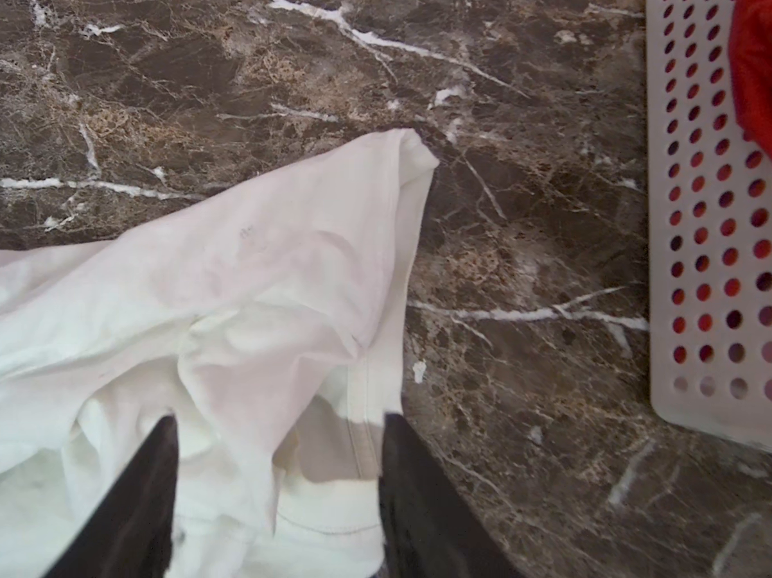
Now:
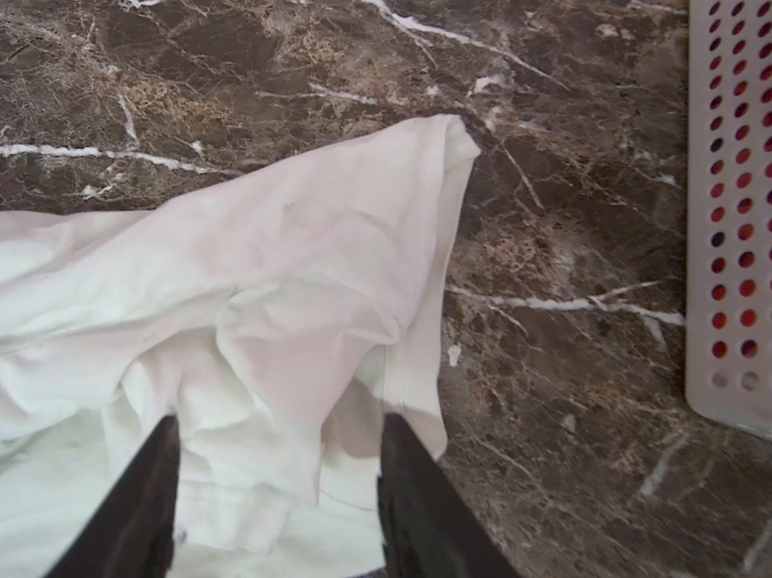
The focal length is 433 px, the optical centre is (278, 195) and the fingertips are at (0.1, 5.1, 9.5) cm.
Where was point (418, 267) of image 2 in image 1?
[376, 285]
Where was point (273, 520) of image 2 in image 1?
[235, 552]
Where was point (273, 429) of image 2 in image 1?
[231, 459]
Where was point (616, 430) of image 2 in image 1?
[582, 440]
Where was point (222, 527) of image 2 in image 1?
[187, 559]
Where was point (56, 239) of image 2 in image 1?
[12, 278]
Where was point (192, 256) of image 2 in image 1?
[147, 288]
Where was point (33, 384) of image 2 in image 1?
out of view
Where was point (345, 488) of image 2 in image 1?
[306, 514]
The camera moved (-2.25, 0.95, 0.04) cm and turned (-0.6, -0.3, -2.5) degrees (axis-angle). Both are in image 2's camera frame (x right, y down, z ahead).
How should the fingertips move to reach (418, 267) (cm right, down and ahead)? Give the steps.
In image 1: (376, 285)
Lens distortion: small
Corrected for the turn = (376, 285) rotated by (0.6, 0.3, 2.5) degrees = (374, 285)
Shift in x = 374 - 418 = -44 px
Pixels from centre = 374 - 278 = 96 px
Depth = (focal length * move right - pixels from centre * move ahead) / shift = (433 * (-2.25) - 96 * 0.04) / (-44) = (-974.25 - 3.84) / (-44) = -978.09 / (-44) = 22.2 cm
Right of the camera ≈ 7.2 cm
Down from the camera ≈ 3.5 cm
Offset = (right, down, depth) - fingertips = (7.2, 3.5, 22.2) - (0.1, 5.1, 9.5) = (7.1, -1.6, 12.7) cm
If I closed now, would that point be between the fingertips? no
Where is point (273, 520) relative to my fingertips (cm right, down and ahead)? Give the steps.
In image 1: (235, 552)
Lens distortion: small
Corrected for the turn = (235, 552) rotated by (0.6, 0.3, 2.5) degrees = (222, 542)
Shift in x = 222 - 273 = -51 px
Pixels from centre = 222 - 278 = -56 px
Depth = (focal length * move right - pixels from centre * move ahead) / shift = (433 * (-2.25) - (-56) * 0.04) / (-51) = (-974.25 - (-2.24)) / (-51) = -972.01 / (-51) = 19.1 cm
Right of the camera ≈ -0.2 cm
Down from the camera ≈ 13.5 cm
Offset = (right, down, depth) - fingertips = (-0.2, 13.5, 19.1) - (0.1, 5.1, 9.5) = (-0.3, 8.4, 9.6) cm
If I closed now, would that point be between the fingertips? no
